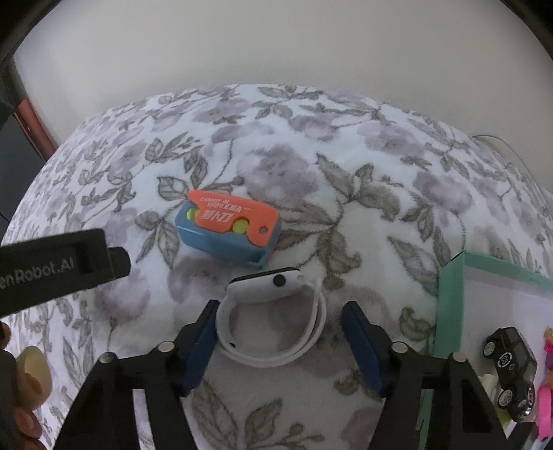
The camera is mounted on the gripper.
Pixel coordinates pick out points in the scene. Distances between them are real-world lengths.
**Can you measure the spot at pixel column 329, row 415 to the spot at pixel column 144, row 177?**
25.7 centimeters

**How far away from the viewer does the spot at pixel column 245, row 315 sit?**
12.0 centimeters

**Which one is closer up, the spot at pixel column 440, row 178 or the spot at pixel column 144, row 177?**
the spot at pixel column 440, row 178

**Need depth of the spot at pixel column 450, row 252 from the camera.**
12.6 centimeters

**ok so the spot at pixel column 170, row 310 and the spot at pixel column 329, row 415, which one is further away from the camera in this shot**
the spot at pixel column 170, row 310

